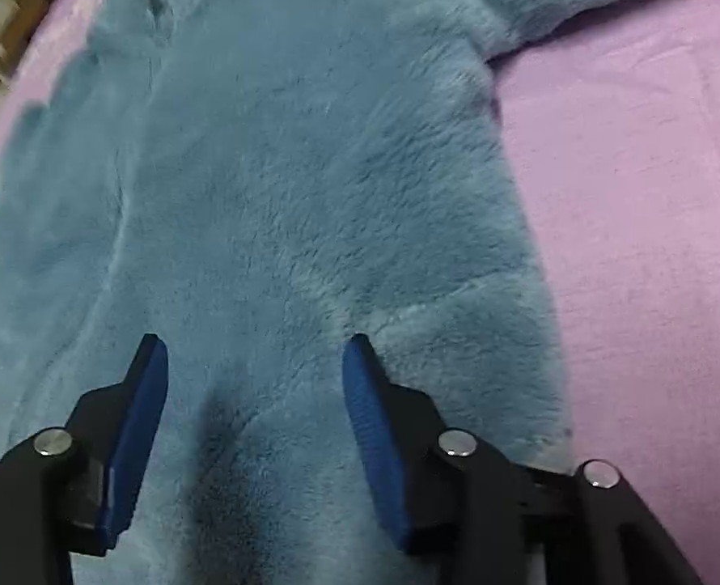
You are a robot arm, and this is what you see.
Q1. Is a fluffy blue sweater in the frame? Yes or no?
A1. yes

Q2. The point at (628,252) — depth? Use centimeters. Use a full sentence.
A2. The camera's distance to the point at (628,252) comes out to 12.0 cm.

